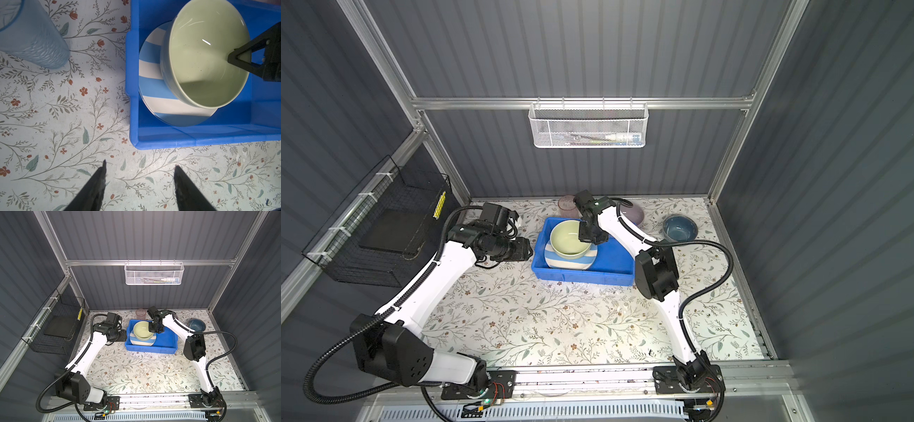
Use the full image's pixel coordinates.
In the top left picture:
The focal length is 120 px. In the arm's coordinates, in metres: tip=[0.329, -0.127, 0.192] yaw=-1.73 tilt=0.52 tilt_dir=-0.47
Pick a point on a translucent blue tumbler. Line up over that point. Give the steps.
Translucent blue tumbler: at (24, 36)
Spot straight below the gripper: (123, 131)
Offset right in the picture ≈ -0.117 m
Offset up in the picture ≈ 0.123 m
Picture right, in the arm's axes = (cos(yaw), sin(yaw)) = (cos(-1.73), sin(-1.73)) = (-0.159, -0.987)
Picture up, in the arm's axes = (-sin(yaw), cos(yaw)) = (0.987, -0.159)
Move = offset right * picture right + offset up * picture up = -0.117 * (-0.159, -0.987) + 0.123 * (0.987, -0.159) = (0.140, 0.096) m
New position = tip + move = (0.329, -0.127) + (0.140, 0.096) = (0.469, -0.031) m
Length of the move = sqrt(0.140^2 + 0.096^2) = 0.170 m
Lined up already (within 0.02 m)? 0.170 >= 0.02, so no
